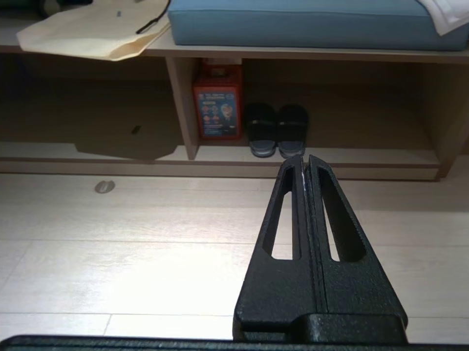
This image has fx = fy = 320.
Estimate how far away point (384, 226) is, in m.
0.916
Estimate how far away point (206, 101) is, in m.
0.962
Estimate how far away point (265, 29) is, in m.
0.736
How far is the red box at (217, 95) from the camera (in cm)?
100.4
